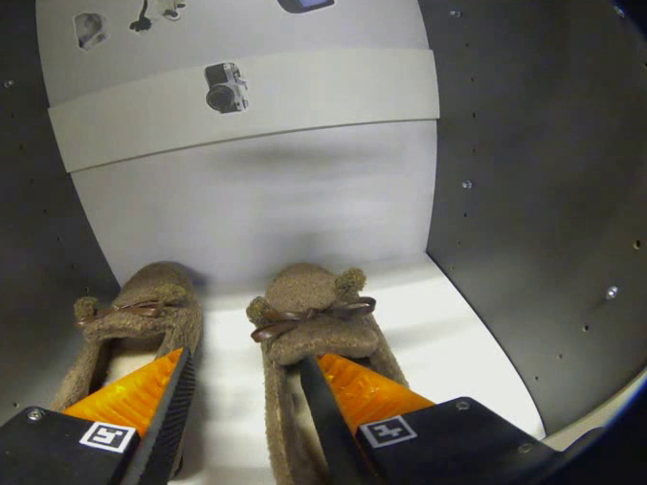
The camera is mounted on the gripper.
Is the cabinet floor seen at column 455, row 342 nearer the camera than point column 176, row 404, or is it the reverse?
Point column 176, row 404.
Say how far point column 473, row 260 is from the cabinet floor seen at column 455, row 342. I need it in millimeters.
75 mm.
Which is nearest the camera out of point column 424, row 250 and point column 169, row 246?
Point column 169, row 246.
